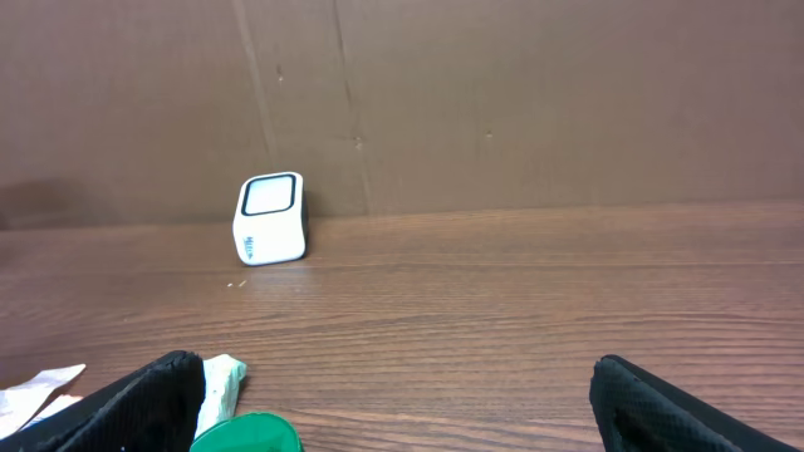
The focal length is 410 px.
> What move do the gripper fingers need, in their own frame, to reach the green lid in centimeters? Leave out the unit. Use signs: + is right and down and forward.
-7.1, +11.0, +7.0
